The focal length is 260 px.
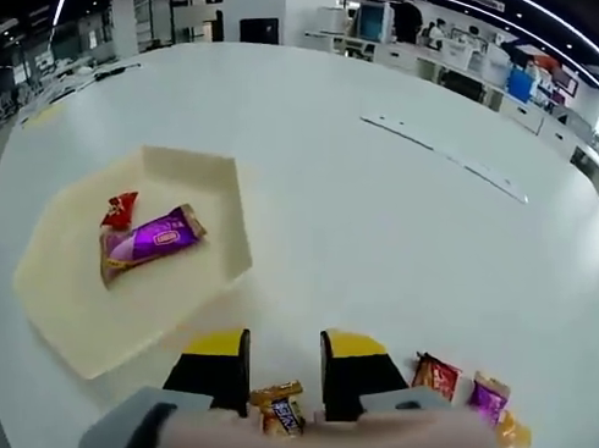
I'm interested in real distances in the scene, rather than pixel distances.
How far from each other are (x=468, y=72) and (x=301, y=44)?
184.9 cm

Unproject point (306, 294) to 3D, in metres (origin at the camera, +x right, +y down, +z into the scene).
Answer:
(0.005, 0.046, 0.163)

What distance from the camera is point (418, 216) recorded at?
225 millimetres

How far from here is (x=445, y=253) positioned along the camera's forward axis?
7.68 inches

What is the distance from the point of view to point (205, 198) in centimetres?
20.9

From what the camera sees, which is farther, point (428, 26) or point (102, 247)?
point (428, 26)

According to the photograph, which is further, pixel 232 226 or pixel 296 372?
pixel 232 226

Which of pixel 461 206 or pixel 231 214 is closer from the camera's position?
pixel 231 214

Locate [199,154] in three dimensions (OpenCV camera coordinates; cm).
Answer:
(-8.8, -6.2, 21.1)

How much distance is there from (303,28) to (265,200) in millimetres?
3022

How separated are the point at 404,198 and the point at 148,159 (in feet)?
0.850

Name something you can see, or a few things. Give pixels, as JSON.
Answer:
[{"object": "tray", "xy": [56, 311]}]

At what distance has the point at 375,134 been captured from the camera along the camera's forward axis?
33.9cm

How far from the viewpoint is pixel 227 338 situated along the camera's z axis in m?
0.093

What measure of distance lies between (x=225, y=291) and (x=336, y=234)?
0.095m

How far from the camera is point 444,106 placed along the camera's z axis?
1.686 feet

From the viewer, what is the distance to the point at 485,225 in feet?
0.735

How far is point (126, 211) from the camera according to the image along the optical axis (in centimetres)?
18.2
